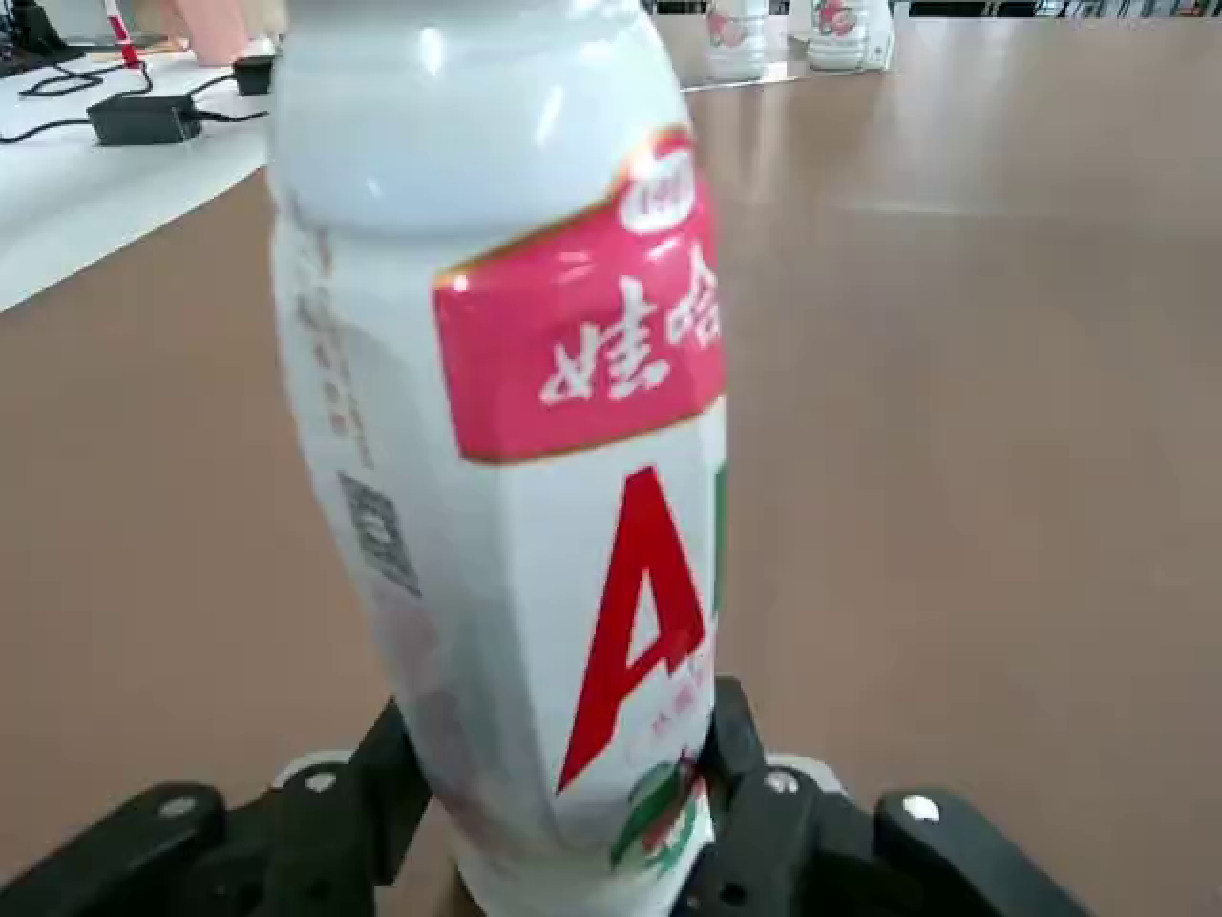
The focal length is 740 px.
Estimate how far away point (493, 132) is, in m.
0.062
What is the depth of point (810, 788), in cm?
10.4
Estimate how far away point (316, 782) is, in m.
0.105
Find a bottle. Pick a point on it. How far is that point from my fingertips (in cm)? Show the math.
Where the fingertips would meet: pixel (575, 709), depth ≈ 15.6 cm
Bottle: pixel (499, 319), depth ≈ 6.5 cm
Forward = object depth - fingertip depth = 6.5 - 15.6 = -9.1 cm
Right of the fingertips ≈ -0.2 cm
Down from the fingertips ≈ -6.4 cm
Distance = √(forward² + right² + down²) = √((-9.1)² + (-0.2)² + (-6.4)²) = 11.1 cm
